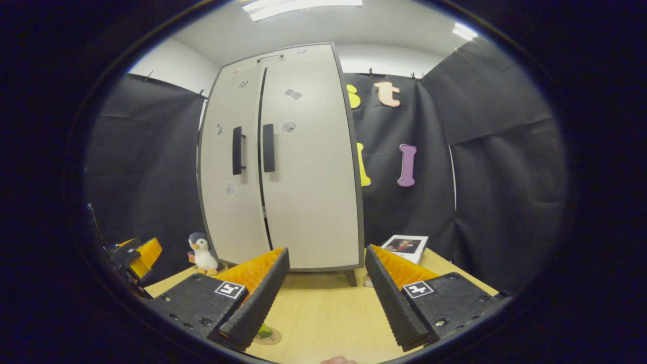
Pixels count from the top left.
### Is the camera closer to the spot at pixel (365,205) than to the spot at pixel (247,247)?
no

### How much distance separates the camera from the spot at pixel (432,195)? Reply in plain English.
Estimated at 859 mm.

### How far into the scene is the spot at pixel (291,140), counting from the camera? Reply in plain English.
409 mm.

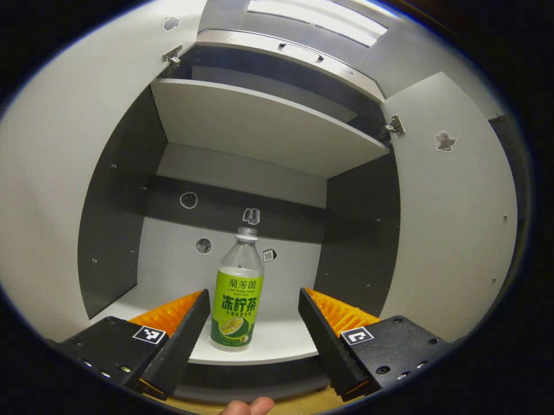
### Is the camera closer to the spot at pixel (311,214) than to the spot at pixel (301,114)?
no

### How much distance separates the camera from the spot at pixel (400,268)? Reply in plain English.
Estimated at 243 mm.

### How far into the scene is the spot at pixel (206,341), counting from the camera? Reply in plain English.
192 mm.

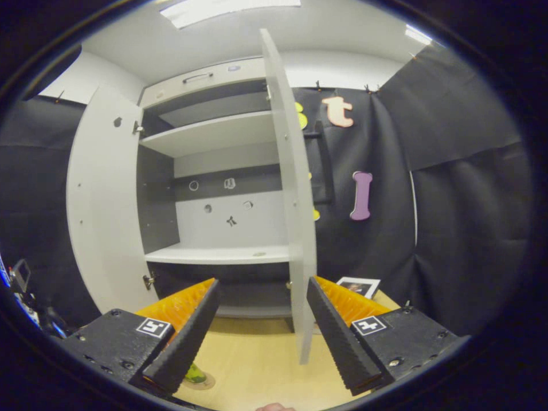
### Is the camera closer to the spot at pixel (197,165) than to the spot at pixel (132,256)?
no

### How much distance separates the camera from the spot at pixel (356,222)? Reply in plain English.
Estimated at 906 mm.

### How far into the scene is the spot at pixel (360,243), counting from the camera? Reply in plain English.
913 mm.

